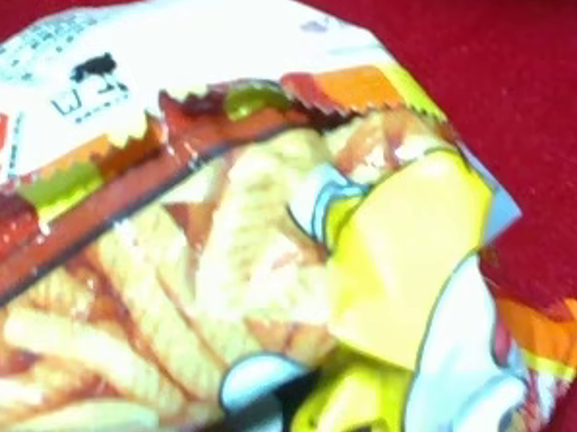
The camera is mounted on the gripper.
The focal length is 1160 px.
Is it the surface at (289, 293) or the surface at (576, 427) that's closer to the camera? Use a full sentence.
From the camera's viewpoint, the closer of the surface at (289, 293) and the surface at (576, 427) is the surface at (289, 293).
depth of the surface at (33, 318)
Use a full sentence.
In camera coordinates, the surface at (33, 318) has a depth of 17.7 cm.
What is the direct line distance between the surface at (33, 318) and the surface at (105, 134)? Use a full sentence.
A string stretched from the surface at (33, 318) to the surface at (105, 134) would measure 3.0 cm.
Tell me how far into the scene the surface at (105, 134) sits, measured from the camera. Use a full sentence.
Along the camera's viewing axis, the surface at (105, 134) is 17.1 cm out.
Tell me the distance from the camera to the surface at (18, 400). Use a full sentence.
Along the camera's viewing axis, the surface at (18, 400) is 17.7 cm out.
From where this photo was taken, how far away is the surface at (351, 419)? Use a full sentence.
The distance between the lens and the surface at (351, 419) is 17.9 cm.
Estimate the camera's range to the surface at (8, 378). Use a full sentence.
The distance between the camera and the surface at (8, 378) comes out to 17.7 cm.
